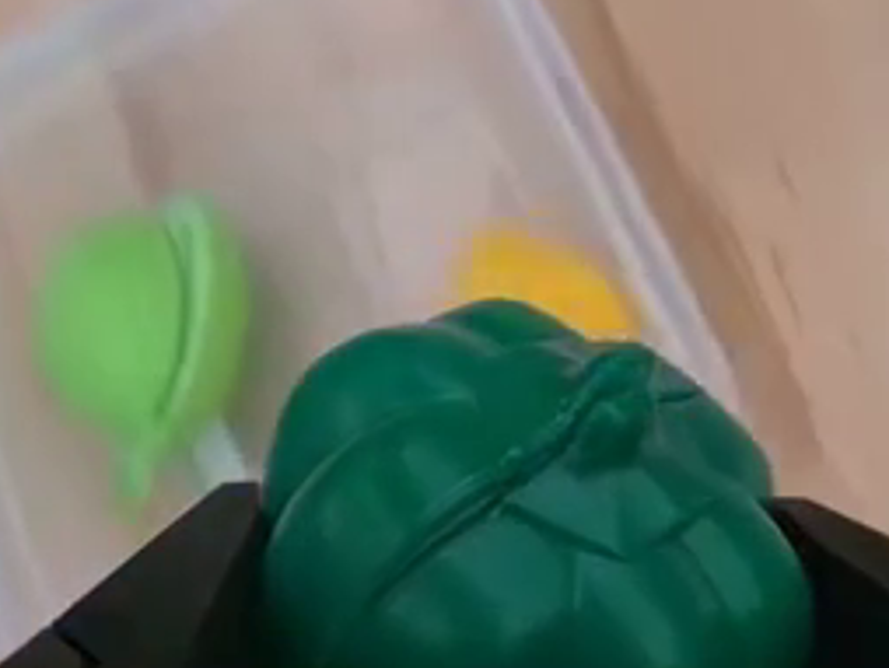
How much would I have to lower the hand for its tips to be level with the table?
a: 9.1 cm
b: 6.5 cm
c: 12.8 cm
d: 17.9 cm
d: 17.9 cm
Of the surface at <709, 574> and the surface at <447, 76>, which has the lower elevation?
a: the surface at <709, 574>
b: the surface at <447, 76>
b: the surface at <447, 76>
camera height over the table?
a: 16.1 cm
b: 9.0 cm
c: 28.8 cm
c: 28.8 cm
